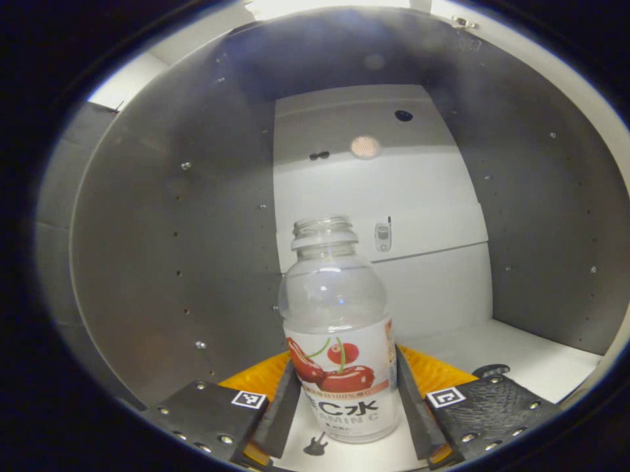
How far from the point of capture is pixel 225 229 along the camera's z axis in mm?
225

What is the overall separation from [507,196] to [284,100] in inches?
19.54

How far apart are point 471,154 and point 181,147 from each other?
1.405ft

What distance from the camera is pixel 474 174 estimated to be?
28.4 centimetres

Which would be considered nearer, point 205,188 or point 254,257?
point 205,188

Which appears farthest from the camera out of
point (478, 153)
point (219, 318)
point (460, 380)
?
point (478, 153)

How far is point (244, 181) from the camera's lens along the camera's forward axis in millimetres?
279

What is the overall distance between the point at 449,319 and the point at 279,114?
58.5cm

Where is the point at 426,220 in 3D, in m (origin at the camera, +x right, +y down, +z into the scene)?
(0.180, -0.029, 0.305)

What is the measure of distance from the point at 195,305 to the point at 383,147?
389 millimetres

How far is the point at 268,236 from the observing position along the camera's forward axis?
0.332 meters

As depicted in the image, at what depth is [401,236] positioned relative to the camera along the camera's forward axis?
31.3cm

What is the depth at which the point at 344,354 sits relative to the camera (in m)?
0.085

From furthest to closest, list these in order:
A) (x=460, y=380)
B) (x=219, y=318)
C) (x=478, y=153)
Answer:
(x=478, y=153) > (x=219, y=318) > (x=460, y=380)

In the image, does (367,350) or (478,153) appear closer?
(367,350)

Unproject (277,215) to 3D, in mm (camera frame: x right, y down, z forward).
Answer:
(-67, -42, 371)

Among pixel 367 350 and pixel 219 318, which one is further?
pixel 219 318

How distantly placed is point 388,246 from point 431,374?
25.5 cm

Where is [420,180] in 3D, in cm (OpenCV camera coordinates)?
(18.1, -11.2, 32.1)

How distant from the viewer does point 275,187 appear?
37.5 centimetres

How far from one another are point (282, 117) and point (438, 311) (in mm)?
537

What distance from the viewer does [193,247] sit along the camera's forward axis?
0.558ft

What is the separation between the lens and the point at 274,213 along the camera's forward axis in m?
0.367
